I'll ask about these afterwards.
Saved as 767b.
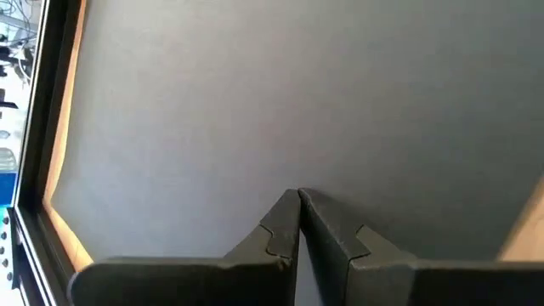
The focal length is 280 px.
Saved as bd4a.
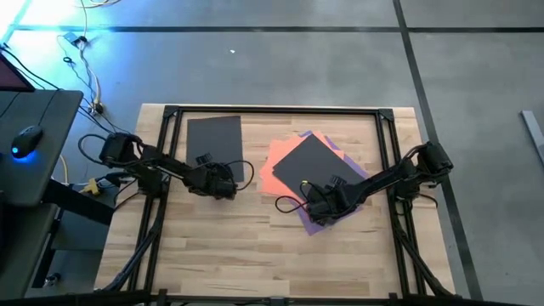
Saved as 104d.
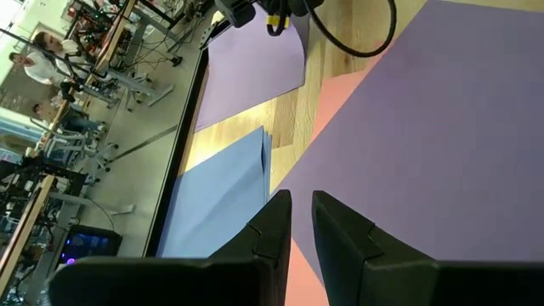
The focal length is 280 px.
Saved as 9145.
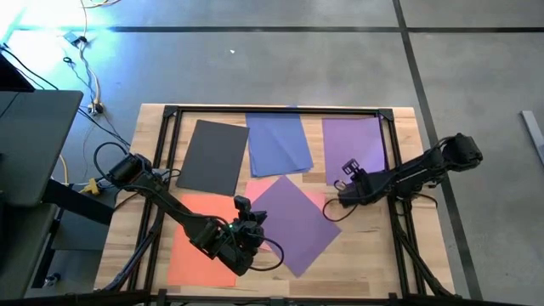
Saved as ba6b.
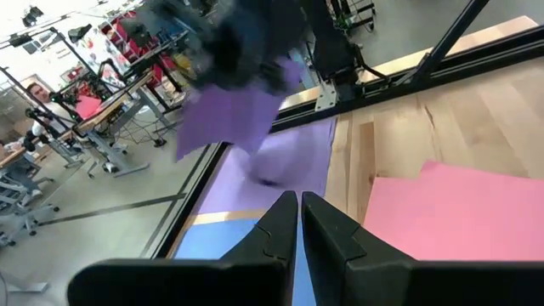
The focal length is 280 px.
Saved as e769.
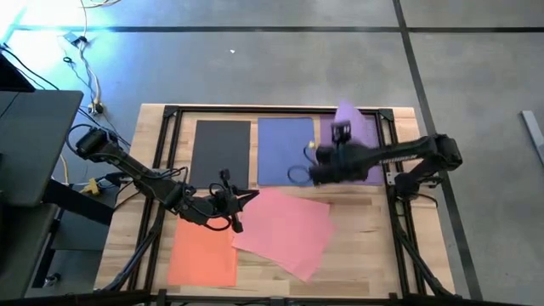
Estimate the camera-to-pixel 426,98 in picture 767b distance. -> Estimated at 0.080 m.
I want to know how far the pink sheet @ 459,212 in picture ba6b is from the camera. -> The camera is 0.337 m from the pink sheet @ 459,212 in picture ba6b.
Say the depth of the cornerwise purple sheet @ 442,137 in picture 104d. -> Estimated at 0.248 m.
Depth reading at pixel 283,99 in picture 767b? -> Its depth is about 0.110 m.
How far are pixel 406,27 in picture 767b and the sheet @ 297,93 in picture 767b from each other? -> It's about 0.042 m.
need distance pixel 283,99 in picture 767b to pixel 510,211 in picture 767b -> Straight line: 0.079 m.
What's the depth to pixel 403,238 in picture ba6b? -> Estimated at 0.346 m.
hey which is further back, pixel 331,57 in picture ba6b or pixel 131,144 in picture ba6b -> Pixel 131,144 in picture ba6b.
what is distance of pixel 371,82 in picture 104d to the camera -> Roughly 0.324 m from the viewpoint.
